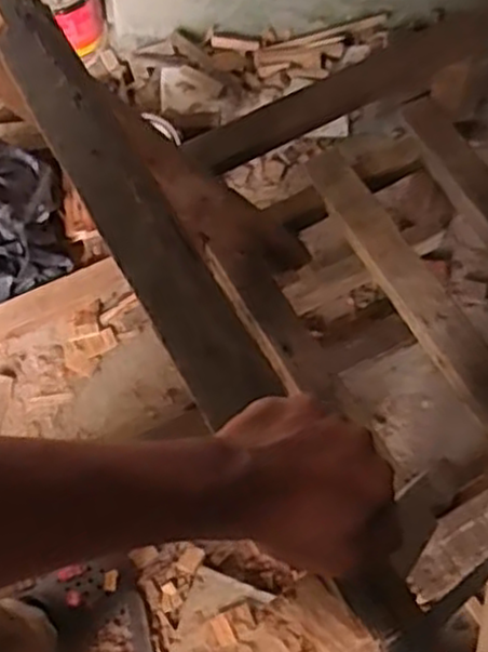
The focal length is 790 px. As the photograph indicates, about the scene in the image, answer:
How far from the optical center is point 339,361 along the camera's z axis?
138.8 centimetres

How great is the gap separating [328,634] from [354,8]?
4.899 feet

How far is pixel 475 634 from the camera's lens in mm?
1238

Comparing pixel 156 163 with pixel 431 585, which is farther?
pixel 156 163

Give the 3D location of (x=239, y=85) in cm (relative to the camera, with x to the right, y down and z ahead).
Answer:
(-1.1, -49.2, 161.3)

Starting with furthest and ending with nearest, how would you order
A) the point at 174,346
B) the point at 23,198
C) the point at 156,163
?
the point at 23,198 > the point at 156,163 > the point at 174,346

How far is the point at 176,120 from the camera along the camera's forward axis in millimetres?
1633

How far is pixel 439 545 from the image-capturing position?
2.488ft

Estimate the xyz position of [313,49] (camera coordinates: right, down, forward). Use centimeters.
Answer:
(14.2, -56.8, 162.3)

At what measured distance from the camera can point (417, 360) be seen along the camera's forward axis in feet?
4.68

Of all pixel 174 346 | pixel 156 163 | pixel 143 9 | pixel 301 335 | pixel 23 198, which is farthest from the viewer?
pixel 143 9

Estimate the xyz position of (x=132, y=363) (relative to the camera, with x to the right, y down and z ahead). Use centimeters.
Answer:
(-20.5, 6.9, 143.0)

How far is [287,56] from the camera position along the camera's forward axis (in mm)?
1637

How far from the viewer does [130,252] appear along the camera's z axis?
1.682 feet

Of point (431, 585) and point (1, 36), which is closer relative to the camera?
point (1, 36)

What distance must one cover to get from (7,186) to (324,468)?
3.748 feet

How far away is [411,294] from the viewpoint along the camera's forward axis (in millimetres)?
1098

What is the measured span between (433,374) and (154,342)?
501mm

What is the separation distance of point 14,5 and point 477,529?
620mm

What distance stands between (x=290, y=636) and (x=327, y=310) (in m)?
1.05

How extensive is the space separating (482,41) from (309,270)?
53.1 centimetres

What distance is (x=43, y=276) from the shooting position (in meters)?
1.44

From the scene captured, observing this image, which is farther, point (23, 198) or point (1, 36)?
point (23, 198)
